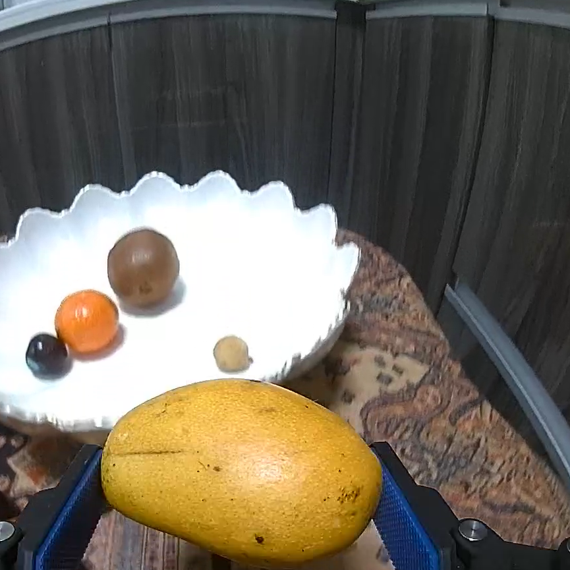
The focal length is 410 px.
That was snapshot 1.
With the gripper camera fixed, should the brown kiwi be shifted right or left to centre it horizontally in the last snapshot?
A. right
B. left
A

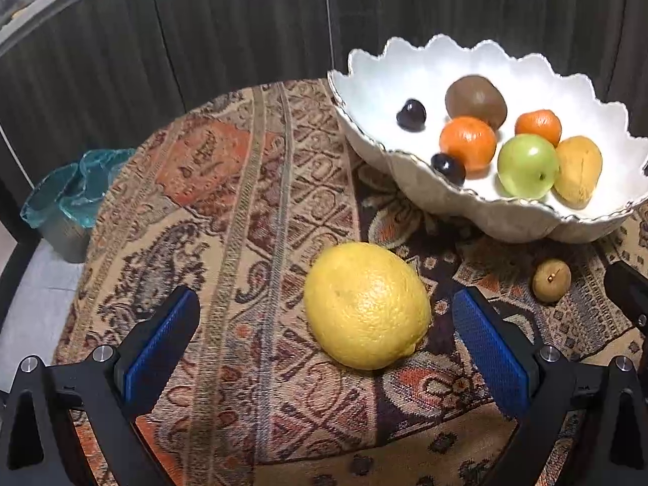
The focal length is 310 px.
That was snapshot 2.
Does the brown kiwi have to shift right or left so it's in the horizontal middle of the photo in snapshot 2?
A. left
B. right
A

